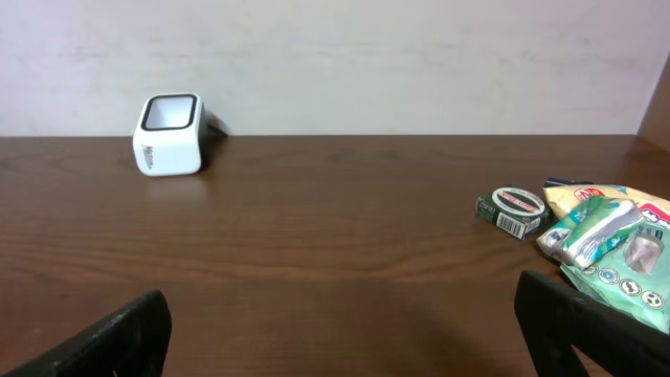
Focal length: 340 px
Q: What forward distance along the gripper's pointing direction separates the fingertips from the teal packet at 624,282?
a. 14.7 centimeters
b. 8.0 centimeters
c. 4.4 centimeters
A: a
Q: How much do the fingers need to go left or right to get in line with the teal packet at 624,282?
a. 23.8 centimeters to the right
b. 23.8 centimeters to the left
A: a
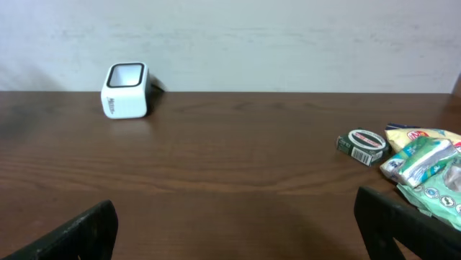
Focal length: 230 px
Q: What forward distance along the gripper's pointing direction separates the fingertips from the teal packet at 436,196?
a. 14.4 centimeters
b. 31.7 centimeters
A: a
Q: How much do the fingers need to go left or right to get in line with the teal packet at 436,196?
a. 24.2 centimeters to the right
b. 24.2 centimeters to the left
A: a
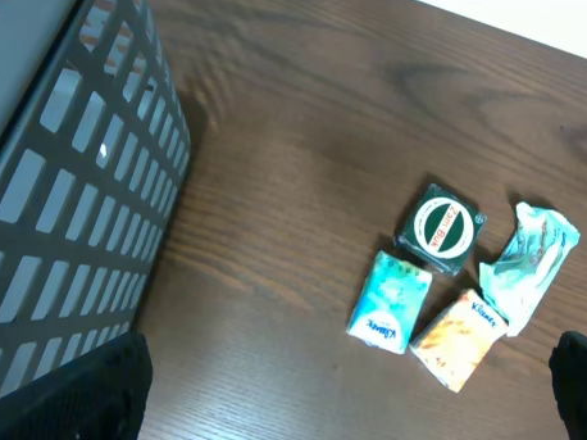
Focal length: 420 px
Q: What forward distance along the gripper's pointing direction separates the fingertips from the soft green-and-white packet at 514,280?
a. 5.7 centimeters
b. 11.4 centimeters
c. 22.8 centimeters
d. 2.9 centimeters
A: c
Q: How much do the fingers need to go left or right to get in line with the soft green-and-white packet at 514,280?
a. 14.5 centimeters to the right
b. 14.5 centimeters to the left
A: a
